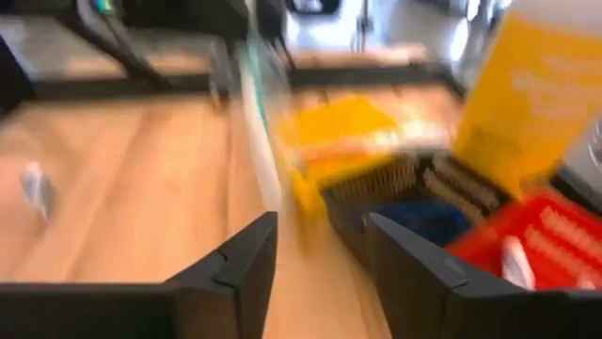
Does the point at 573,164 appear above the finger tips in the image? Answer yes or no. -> Yes.
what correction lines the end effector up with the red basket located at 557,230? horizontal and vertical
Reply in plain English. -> For a straight-on approach to the red basket located at 557,230, shift the end effector 0.227 m to the right and 0.092 m down.
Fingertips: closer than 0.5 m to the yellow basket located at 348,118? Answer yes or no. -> yes
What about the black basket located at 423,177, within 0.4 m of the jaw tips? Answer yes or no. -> yes
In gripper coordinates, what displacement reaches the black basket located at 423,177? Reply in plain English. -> In gripper coordinates, the offset from the fingertips to the black basket located at 423,177 is 0.134 m to the right, 0.074 m down and 0.233 m forward.
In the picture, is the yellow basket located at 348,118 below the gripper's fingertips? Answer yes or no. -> No.
